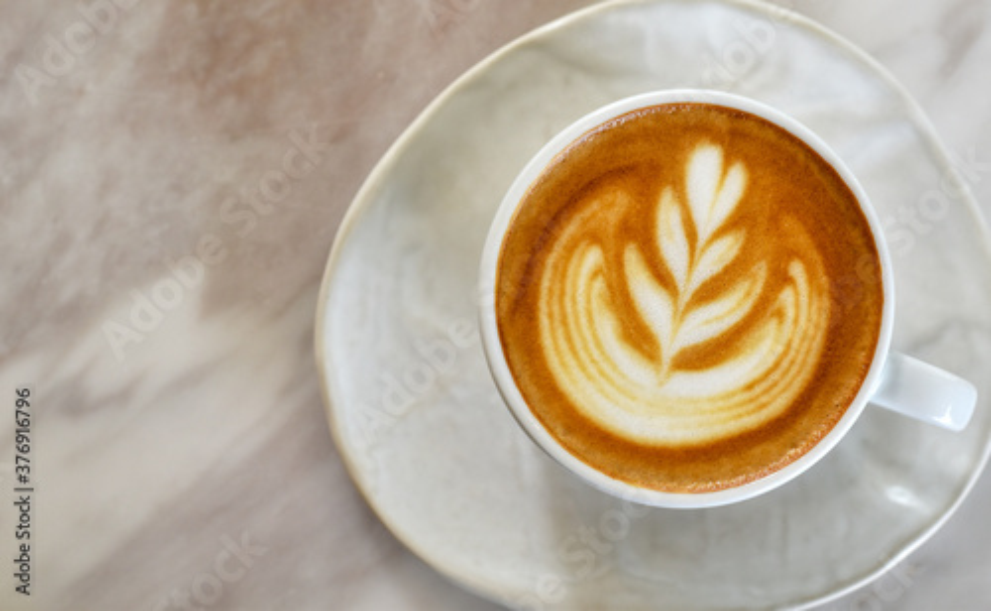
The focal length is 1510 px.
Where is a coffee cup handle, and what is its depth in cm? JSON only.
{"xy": [924, 393], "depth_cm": 35.3}
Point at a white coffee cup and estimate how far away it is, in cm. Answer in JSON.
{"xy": [877, 383], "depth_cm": 35.4}
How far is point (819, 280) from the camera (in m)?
0.358
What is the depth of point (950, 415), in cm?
35.2
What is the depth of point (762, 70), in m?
0.386
